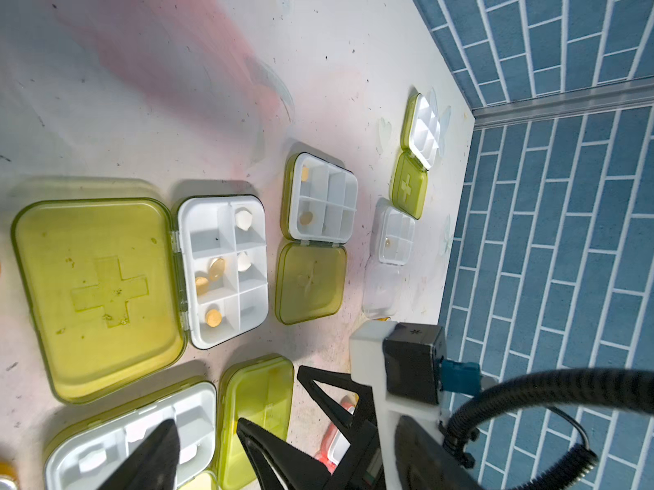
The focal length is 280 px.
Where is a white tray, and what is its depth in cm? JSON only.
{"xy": [211, 239], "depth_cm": 17.7}
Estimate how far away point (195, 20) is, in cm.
16.4
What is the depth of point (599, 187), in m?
0.524
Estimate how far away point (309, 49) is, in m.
0.231
